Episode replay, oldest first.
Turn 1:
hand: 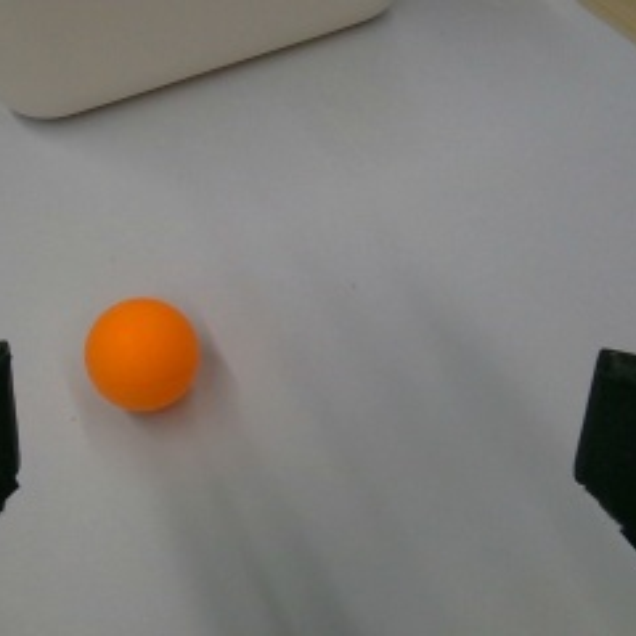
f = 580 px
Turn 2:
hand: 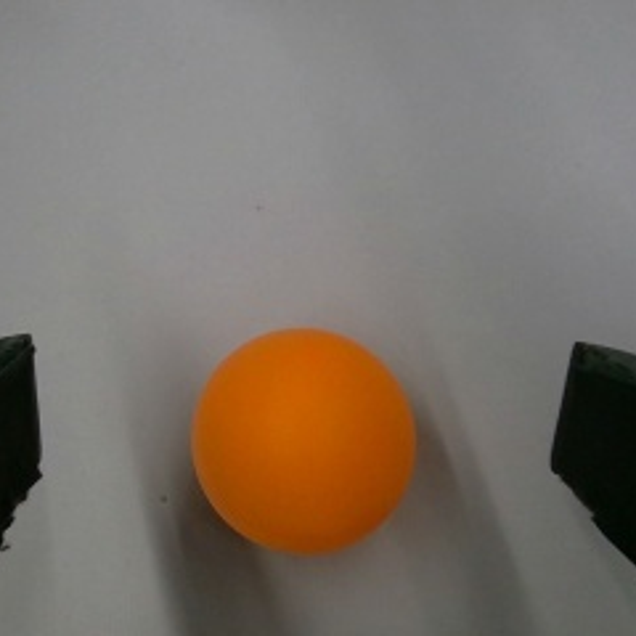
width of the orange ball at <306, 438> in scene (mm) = 39
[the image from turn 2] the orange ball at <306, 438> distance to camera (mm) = 89
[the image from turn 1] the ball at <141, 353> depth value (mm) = 188
